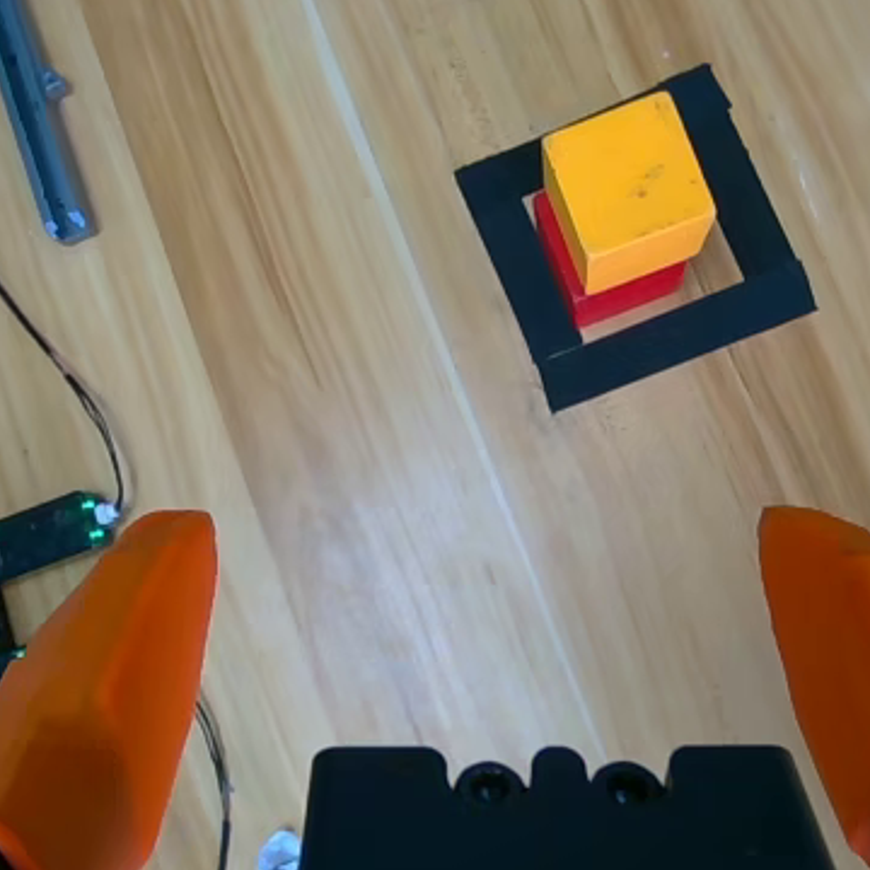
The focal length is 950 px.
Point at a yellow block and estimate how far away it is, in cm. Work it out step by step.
Location: (627, 184)
Opposite edges: (599, 117), (658, 268)
Apparent size = sqrt((658 - 599)^2 + (268 - 117)^2) = 162 px
Real size: about 4.8 cm
Distance = focal length * real size / apparent size = 950 * 4.8 / 162 = 28.1 cm
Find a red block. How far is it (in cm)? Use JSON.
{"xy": [588, 310], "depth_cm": 33.9}
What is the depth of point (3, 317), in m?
0.387
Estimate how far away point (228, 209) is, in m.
0.376
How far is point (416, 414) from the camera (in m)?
0.359
